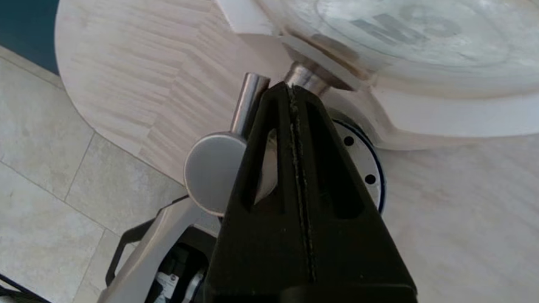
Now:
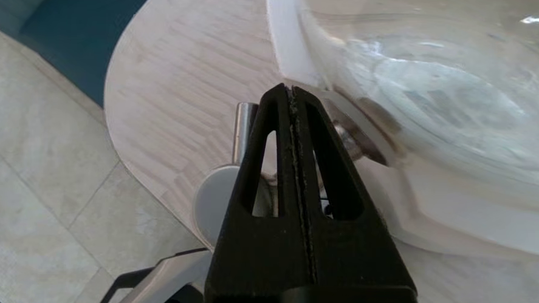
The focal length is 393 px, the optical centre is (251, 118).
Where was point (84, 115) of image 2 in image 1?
[49, 88]
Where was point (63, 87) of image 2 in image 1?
[19, 63]
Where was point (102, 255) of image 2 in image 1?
[104, 217]
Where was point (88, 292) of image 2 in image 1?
[100, 252]
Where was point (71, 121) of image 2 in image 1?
[38, 97]
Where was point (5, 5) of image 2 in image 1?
out of view
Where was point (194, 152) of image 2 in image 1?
[160, 105]
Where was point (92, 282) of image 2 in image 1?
[101, 244]
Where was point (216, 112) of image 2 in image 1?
[173, 61]
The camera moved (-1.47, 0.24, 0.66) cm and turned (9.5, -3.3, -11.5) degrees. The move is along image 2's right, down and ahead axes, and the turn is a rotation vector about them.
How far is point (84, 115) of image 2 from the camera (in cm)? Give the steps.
Same point in image 1: (49, 88)
Lens distortion: small
Corrected for the turn = (49, 88) rotated by (-9.5, 3.3, 11.5) degrees = (81, 117)
Disparity in x = 81 − 84 = -3 px, too small to triangulate
Depth by eye ≈ 138.3 cm
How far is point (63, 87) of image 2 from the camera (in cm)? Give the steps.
Same point in image 1: (19, 63)
Lens distortion: small
Corrected for the turn = (19, 63) rotated by (-9.5, 3.3, 11.5) degrees = (61, 88)
Disparity in x = 61 − 63 = -2 px, too small to triangulate
Depth by eye ≈ 145.6 cm
